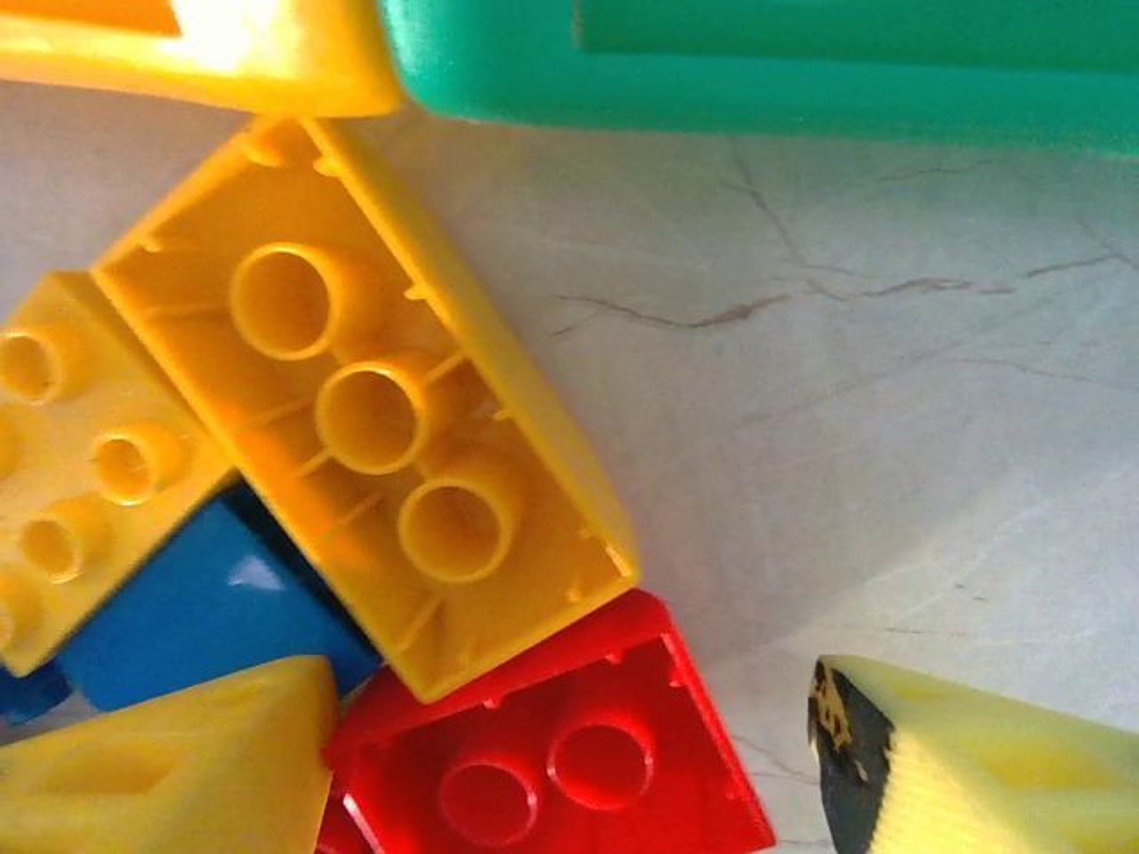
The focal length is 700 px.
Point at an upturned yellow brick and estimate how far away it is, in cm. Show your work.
Position in the image: (365, 410)
Endpoints: (200, 167), (553, 632)
Size in pixels = √((553 − 200)² + (632 − 167)²) = 584 px
True size ≈ 6.4 cm
Distance = focal length × true size ÷ size in pixels = 700 × 6.4 ÷ 584 = 7.7 cm
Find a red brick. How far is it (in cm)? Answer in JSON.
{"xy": [554, 757], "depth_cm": 8.5}
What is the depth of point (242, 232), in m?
0.078
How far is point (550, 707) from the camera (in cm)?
8.6
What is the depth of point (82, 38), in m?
0.060
